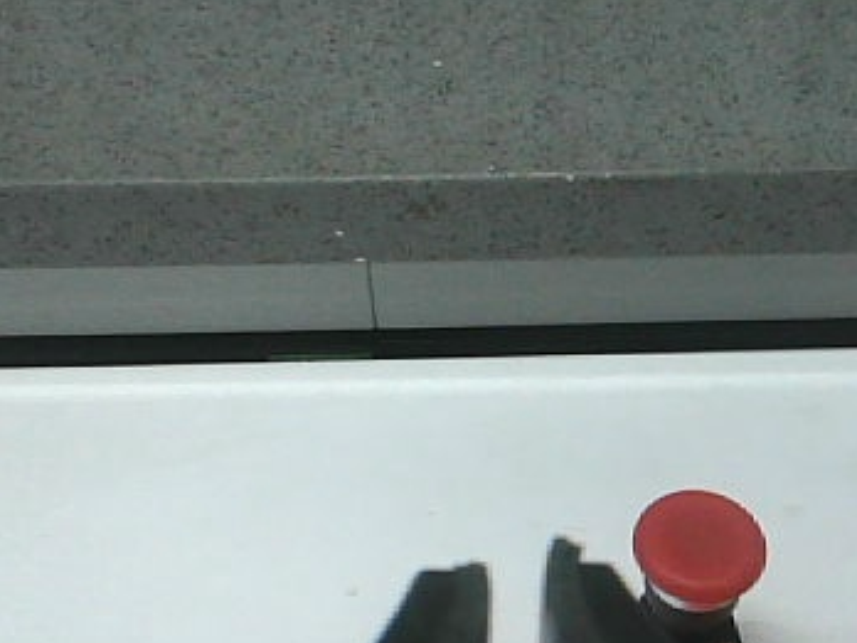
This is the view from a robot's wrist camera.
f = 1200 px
the red button measured width - 37 millimetres.
depth of the red button - 345 millimetres.
